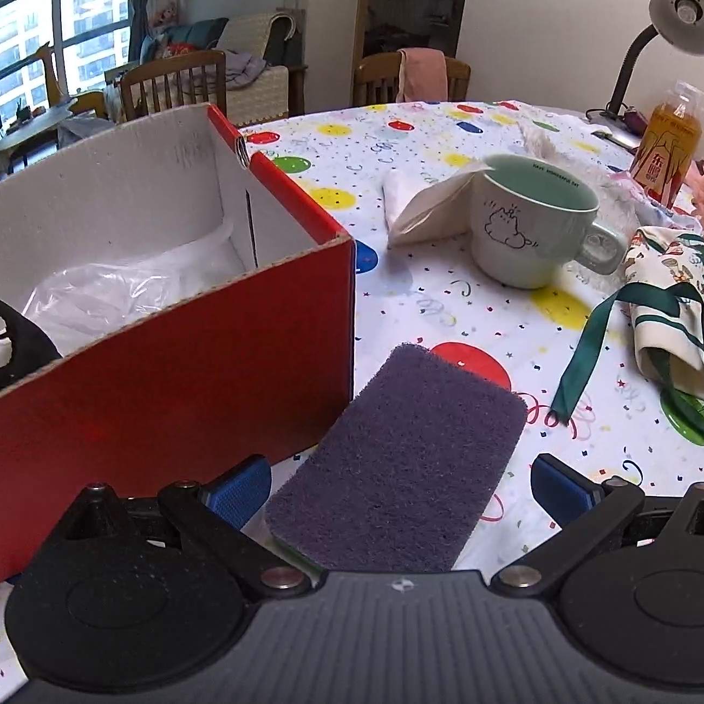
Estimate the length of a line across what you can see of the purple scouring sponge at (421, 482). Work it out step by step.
Real size ≈ 6.5 cm
Endpoints: (329, 430), (480, 516)
Apparent size = sqrt((480 - 329)^2 + (516 - 430)^2) = 174 px
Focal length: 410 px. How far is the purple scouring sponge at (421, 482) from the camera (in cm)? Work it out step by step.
Distance = focal length * real size / apparent size = 410 * 6.5 / 174 = 15.3 cm
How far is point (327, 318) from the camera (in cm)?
12.3
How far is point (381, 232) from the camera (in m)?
0.301
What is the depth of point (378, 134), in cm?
45.5
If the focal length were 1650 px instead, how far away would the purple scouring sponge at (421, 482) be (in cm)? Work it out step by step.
Distance = focal length * real size / apparent size = 1650 * 6.5 / 174 = 61.6 cm
